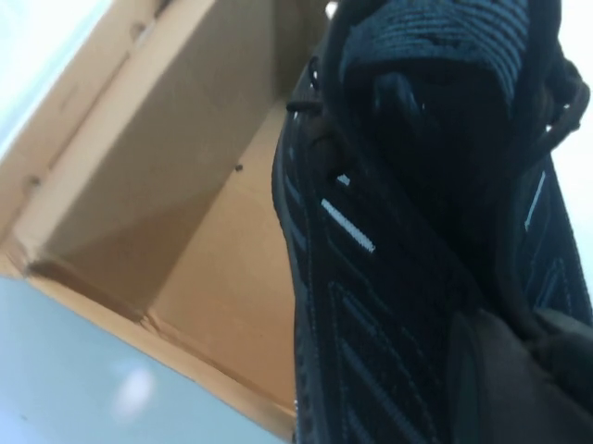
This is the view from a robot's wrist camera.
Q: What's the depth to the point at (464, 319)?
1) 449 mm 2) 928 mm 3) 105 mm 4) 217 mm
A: 3)
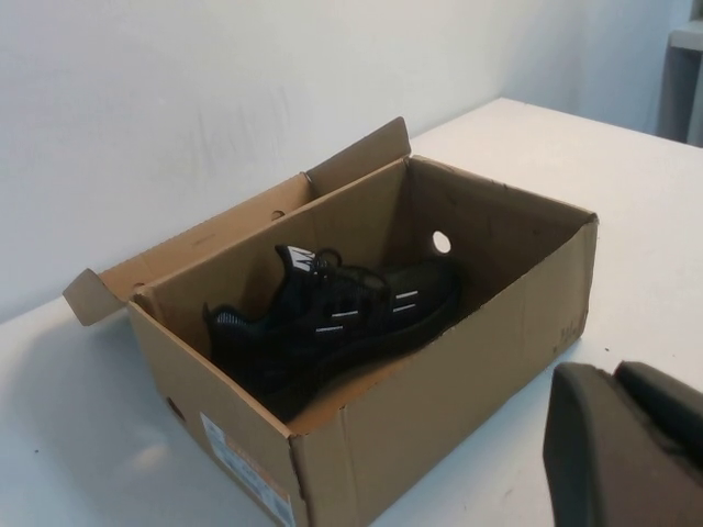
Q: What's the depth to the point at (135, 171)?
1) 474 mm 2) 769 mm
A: 2)
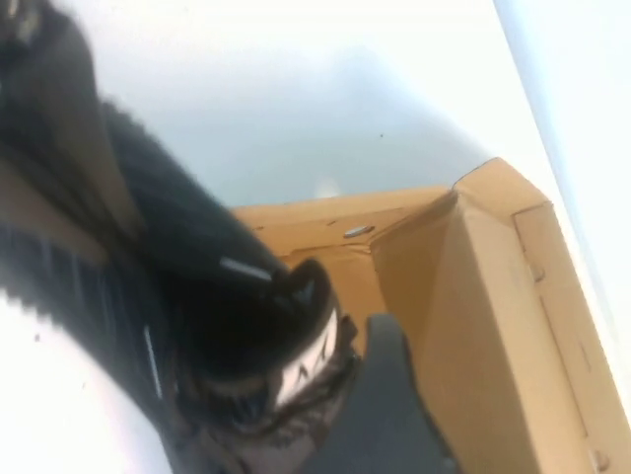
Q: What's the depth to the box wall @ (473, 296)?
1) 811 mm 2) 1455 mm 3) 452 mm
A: 3)
